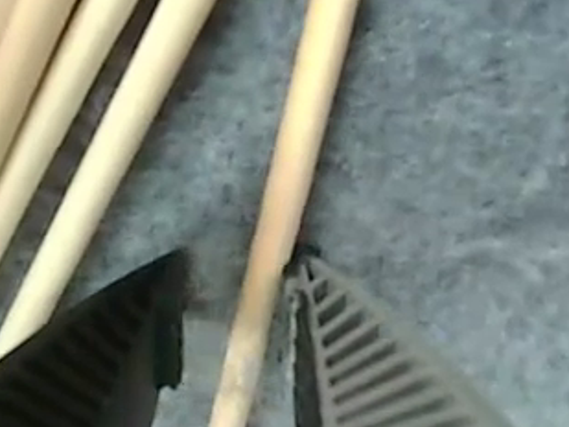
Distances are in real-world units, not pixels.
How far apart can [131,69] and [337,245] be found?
4.0cm

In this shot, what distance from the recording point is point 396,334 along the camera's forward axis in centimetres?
10.6

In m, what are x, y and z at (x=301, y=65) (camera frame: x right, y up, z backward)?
(0.002, 0.018, -0.098)

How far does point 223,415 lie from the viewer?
0.132 m

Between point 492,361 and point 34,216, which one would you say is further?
point 492,361

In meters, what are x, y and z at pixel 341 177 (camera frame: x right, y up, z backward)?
(0.008, 0.005, -0.112)

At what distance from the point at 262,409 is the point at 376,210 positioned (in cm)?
4.1

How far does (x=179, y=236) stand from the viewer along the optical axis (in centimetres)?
11.5

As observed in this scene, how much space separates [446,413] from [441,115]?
0.037 metres

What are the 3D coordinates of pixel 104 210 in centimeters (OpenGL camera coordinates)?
(-2.3, 0.0, -10.7)

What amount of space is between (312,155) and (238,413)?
0.048 m

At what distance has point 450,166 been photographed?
112mm

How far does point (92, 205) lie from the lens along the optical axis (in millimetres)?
104

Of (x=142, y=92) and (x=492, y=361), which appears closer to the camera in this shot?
(x=142, y=92)

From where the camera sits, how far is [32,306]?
113mm

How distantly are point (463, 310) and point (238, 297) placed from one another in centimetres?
3.3

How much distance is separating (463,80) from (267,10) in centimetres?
2.6

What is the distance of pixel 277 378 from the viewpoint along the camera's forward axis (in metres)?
0.131

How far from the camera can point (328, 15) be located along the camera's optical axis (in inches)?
3.70

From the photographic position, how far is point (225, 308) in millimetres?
123
